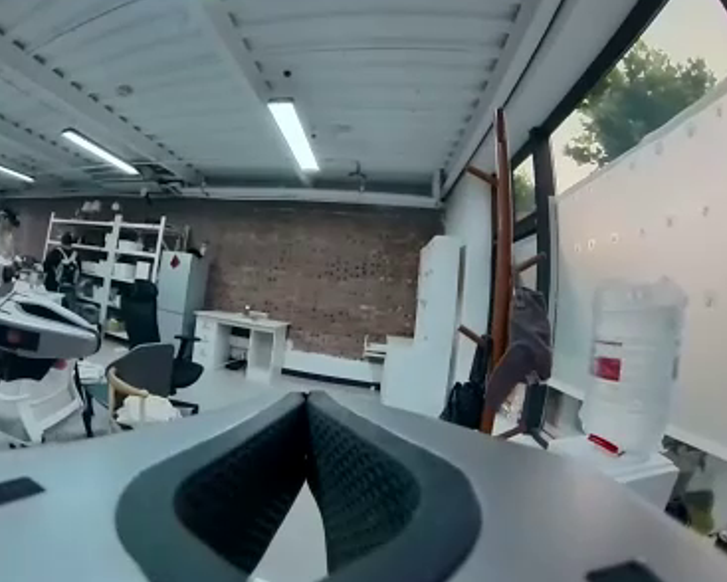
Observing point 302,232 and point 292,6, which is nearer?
point 292,6

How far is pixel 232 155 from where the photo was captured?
3.44 meters

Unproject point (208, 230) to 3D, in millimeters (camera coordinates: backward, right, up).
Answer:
(-4125, -2356, 898)

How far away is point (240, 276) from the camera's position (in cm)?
413.0

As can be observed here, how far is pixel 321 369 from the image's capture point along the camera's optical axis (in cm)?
407.2

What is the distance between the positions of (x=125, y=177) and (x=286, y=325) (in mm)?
3557

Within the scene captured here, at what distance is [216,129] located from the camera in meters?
2.77

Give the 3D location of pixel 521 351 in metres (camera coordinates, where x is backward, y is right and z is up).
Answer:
(-0.595, 0.323, -0.126)

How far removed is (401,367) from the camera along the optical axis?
119.09 inches

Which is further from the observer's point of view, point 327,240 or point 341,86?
point 327,240

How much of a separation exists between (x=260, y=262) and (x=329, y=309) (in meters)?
1.22

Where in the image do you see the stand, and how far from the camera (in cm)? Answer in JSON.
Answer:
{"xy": [502, 276], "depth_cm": 66.4}

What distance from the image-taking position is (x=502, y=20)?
1349 millimetres

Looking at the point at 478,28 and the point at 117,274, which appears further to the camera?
the point at 117,274

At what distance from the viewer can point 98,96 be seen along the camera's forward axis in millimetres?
1871

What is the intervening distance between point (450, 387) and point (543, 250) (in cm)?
163.2

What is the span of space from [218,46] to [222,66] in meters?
0.46

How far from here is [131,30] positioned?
1.22 m
